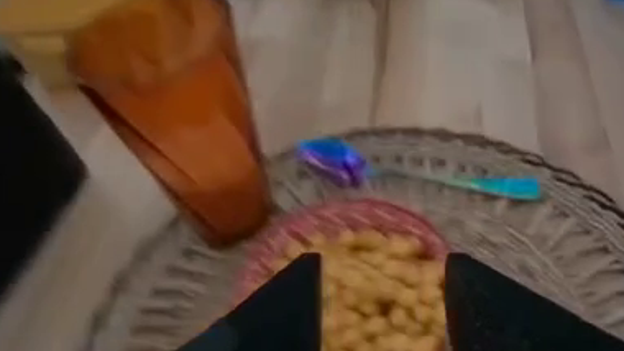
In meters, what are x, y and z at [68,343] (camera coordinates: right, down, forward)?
(-0.165, 0.115, 0.366)

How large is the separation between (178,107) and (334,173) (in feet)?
0.481

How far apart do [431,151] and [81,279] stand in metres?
0.282

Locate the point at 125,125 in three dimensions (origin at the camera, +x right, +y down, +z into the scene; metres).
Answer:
(-0.101, -0.027, 0.296)

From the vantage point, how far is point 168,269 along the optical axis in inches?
15.12

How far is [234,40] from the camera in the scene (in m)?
0.304

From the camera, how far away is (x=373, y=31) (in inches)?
21.66

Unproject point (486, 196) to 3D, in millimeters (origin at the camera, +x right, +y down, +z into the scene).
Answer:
(127, 15, 380)

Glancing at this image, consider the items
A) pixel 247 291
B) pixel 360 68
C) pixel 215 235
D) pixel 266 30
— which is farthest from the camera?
pixel 266 30

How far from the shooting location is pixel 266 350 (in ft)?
0.216

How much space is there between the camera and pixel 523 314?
2.94 inches

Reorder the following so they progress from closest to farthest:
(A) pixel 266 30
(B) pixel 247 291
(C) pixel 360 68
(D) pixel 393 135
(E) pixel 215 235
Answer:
(B) pixel 247 291 < (E) pixel 215 235 < (D) pixel 393 135 < (C) pixel 360 68 < (A) pixel 266 30

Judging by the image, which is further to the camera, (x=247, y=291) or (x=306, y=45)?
(x=306, y=45)

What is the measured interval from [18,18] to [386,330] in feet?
1.676

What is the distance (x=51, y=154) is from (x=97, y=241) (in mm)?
79

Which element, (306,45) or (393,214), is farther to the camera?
(306,45)

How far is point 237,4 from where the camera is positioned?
24.95 inches

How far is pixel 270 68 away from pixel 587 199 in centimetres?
32.0

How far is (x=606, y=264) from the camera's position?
1.071 feet

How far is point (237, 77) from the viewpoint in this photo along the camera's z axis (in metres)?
0.310

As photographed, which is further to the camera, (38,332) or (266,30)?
(266,30)

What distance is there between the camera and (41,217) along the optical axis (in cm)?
42.9

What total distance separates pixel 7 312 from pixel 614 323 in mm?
412
